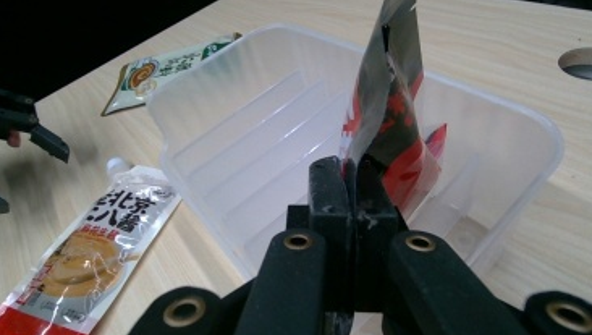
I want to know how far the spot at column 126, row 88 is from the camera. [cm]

Somewhere near 46.6 cm.

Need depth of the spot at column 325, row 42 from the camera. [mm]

Estimated at 250 mm.

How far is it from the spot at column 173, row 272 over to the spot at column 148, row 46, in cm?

Around 43.4 cm.

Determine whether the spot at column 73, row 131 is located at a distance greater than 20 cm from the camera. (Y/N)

Y.

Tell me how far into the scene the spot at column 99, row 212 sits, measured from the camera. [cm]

29.9 cm.

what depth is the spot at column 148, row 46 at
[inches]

Around 22.3 in.

